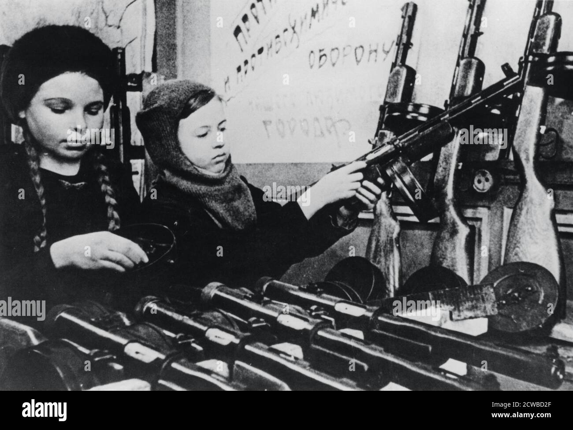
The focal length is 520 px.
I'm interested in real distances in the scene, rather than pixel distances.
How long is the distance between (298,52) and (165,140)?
64 centimetres

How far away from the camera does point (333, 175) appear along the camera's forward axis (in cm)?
203

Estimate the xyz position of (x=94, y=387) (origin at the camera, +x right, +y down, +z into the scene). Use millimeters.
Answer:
(-616, 555, 1675)

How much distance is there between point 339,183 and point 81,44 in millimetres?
1152

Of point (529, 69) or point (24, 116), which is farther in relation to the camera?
point (24, 116)

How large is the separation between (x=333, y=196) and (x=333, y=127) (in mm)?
267

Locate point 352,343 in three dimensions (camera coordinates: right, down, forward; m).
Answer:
(0.21, 0.40, 1.63)

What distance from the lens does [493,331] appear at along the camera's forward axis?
1.70m

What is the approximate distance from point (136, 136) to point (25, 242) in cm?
59

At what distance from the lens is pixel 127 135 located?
7.05ft

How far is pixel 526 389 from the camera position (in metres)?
1.58

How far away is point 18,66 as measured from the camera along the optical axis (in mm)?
1985

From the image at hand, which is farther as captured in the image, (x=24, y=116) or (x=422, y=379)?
(x=24, y=116)

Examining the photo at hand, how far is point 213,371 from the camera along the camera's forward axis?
5.34ft

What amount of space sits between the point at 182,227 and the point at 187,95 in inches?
21.1

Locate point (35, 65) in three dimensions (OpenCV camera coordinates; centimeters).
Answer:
(-95, -57, 197)

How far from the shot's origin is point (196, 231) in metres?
2.09

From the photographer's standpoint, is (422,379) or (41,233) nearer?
(422,379)

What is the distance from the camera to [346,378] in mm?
1636

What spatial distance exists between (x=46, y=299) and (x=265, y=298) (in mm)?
834
